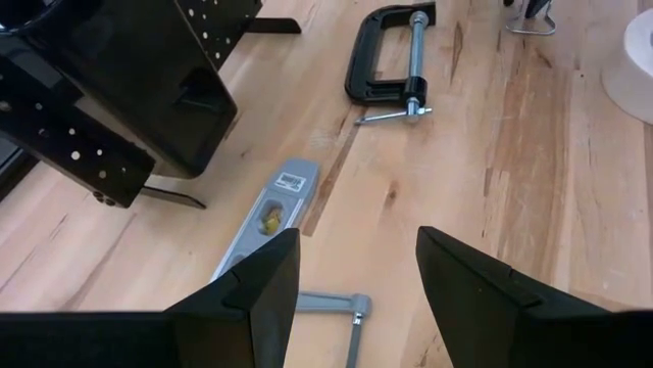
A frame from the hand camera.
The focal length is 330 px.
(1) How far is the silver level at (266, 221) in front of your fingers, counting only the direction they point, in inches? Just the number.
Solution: 5.8
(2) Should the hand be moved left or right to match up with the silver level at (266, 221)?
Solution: left
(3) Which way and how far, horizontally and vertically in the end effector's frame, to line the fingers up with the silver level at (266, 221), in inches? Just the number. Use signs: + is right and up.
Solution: -2.4, -2.5
